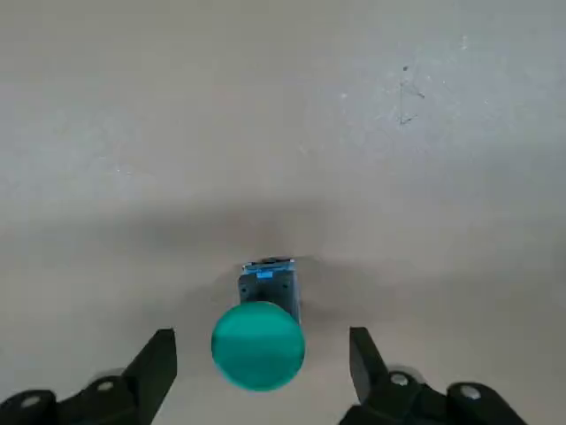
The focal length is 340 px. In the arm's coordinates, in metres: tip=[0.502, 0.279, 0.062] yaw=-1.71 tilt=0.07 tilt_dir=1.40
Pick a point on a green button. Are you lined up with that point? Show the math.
Green button: pixel (258, 344)
Where the gripper would land: (265, 334)
Offset right in the picture ≈ -0.001 m
Offset up in the picture ≈ 0.005 m, after correcting for the viewing angle (in raw pixels, the point is below the landing spot)
Picture right, in the arm's axes = (cos(yaw), sin(yaw)) = (cos(-1.71), sin(-1.71)) = (-0.139, -0.990)
Picture up, in the arm's axes = (-sin(yaw), cos(yaw)) = (0.990, -0.139)
Move = offset right × picture right + offset up × picture up = -0.001 × (-0.139, -0.990) + 0.005 × (0.990, -0.139) = (0.005, 0.000) m
Goal = tip + move = (0.502, 0.279) + (0.005, 0.000) = (0.507, 0.279) m
Length of the move = √(0.005² + 0.000²) = 0.005 m
Lined up (within 0.02 m)? 0.005 < 0.02, so yes
